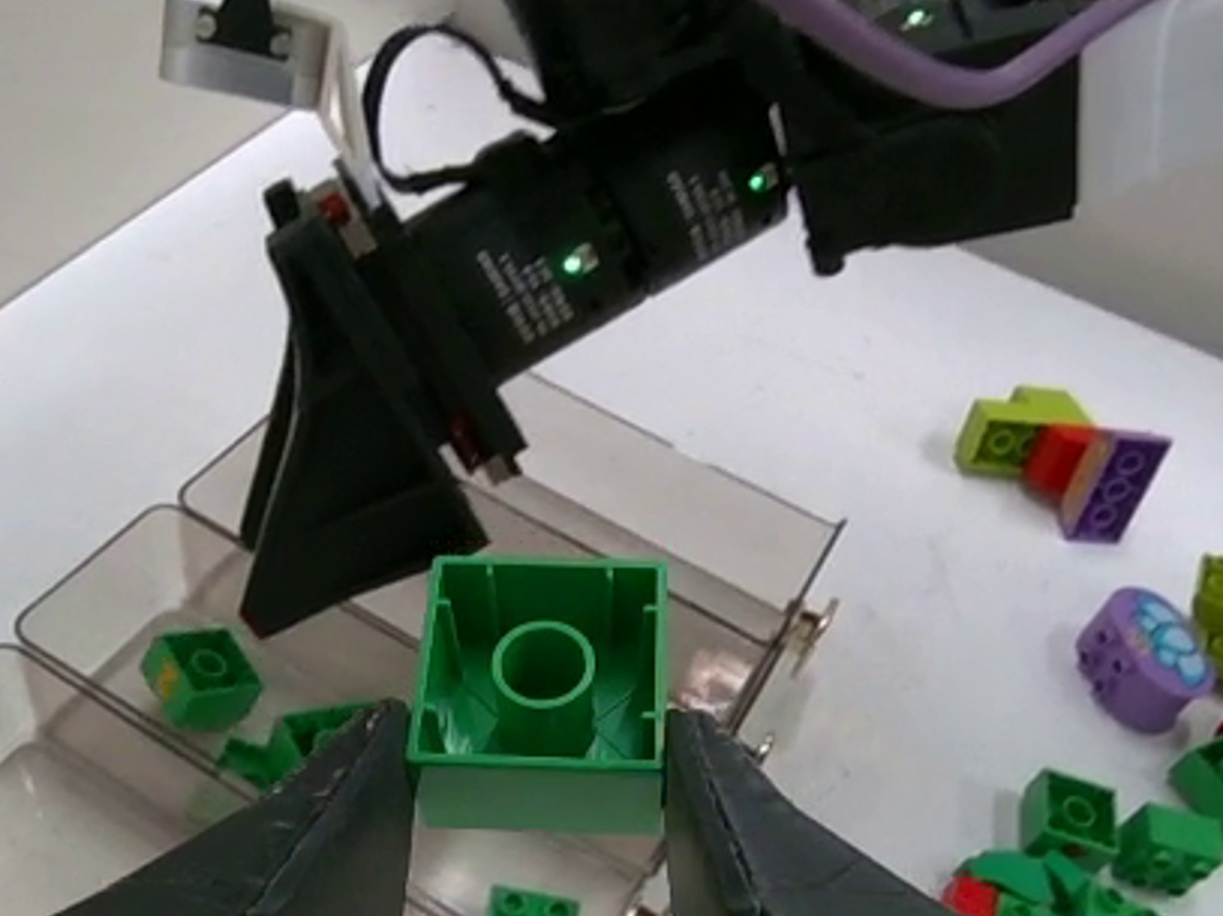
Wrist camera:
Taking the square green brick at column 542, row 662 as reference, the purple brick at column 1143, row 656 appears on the right side in the photo.
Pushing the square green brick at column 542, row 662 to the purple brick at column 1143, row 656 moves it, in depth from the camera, farther
